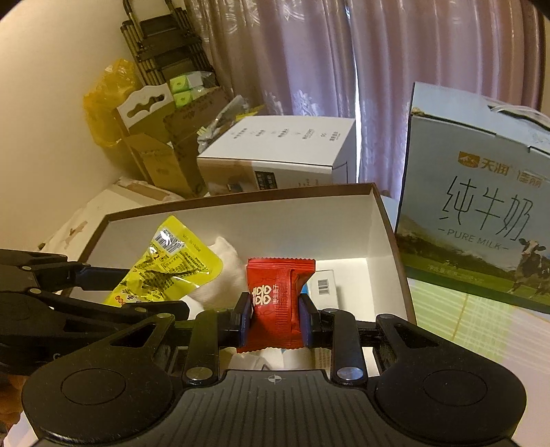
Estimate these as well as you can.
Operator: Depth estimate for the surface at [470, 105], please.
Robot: 15.7 cm
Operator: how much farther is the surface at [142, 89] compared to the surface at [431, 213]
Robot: 79.7 cm
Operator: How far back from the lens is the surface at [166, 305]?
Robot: 15.0 cm
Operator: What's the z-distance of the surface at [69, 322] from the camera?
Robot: 7.9 cm
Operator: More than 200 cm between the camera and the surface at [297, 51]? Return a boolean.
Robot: false
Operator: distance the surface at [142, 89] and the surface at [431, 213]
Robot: 134.4 cm
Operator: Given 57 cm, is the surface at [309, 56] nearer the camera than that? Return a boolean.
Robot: false
